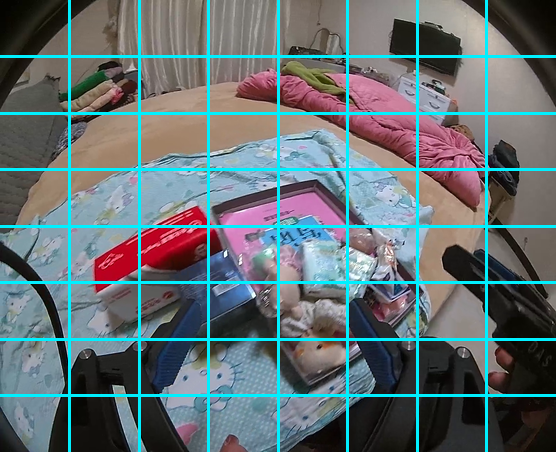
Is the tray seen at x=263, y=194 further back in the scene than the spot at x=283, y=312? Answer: Yes.
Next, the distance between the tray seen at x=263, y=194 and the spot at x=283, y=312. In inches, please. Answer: 9.2
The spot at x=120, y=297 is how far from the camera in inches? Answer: 7.9
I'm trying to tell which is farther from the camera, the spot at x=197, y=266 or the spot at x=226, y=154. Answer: spot at x=226, y=154
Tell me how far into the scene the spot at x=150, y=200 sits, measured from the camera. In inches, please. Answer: 16.0
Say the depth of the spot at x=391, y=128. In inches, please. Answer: 24.9
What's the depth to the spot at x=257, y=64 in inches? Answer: 86.2
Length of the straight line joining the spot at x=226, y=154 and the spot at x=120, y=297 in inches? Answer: 17.9
